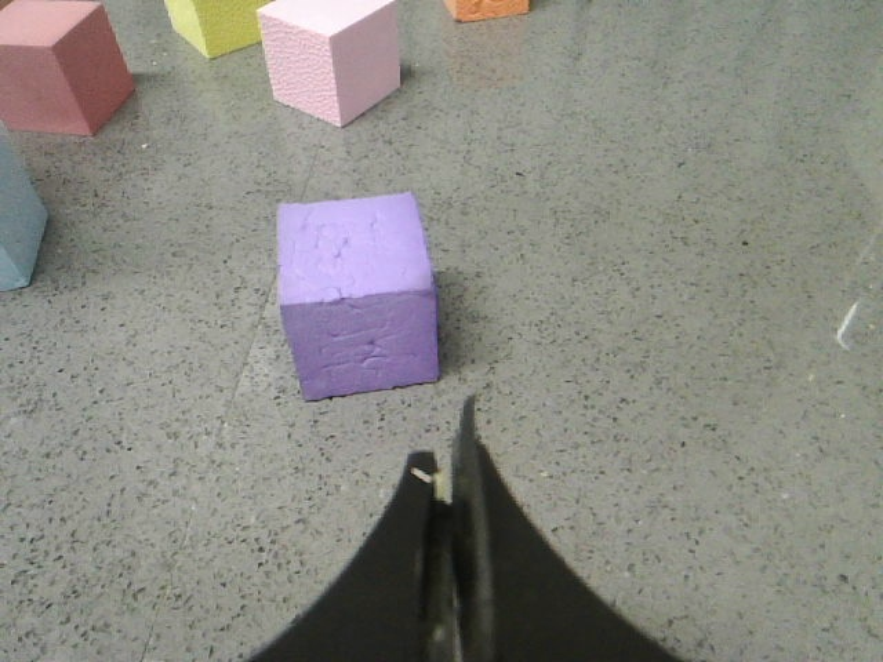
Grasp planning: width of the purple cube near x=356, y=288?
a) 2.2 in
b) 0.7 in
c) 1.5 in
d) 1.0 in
a
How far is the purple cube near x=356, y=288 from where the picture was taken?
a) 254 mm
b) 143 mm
a
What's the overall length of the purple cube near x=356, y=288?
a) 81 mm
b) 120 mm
a
